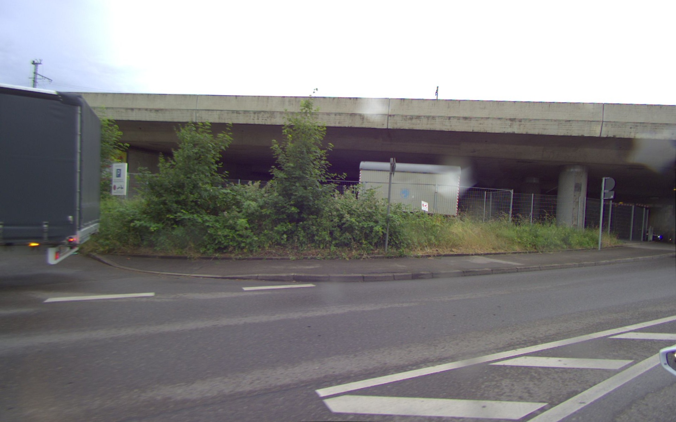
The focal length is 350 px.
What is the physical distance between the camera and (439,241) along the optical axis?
11.8 metres

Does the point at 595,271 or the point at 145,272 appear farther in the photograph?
the point at 595,271

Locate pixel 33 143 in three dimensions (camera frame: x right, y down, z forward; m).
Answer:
(-5.06, -1.11, 5.71)

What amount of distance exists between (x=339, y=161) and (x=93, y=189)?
2503 cm

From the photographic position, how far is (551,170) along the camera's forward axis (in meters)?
26.5

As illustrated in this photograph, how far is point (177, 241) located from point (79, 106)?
4.40 meters

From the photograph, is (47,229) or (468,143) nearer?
(47,229)

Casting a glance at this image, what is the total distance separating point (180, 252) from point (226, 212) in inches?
64.0

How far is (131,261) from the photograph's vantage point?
853 cm

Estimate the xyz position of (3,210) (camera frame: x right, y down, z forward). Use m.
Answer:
(-5.37, -0.05, 5.52)

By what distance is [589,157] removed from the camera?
2118 cm

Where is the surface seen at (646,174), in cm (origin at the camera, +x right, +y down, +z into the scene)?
(2186, -269, 2474)

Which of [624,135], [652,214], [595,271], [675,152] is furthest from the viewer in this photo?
[652,214]

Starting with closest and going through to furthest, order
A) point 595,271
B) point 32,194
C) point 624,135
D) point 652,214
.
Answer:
point 32,194, point 595,271, point 624,135, point 652,214

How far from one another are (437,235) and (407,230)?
3.63 ft

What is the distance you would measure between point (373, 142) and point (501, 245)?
12511 mm

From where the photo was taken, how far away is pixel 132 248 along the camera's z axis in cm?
951

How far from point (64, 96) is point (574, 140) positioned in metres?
24.0

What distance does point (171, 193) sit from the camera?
9989 mm

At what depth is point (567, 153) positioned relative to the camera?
21361mm

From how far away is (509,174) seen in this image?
103ft

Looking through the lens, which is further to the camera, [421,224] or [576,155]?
[576,155]

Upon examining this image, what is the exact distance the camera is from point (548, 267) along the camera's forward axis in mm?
10076
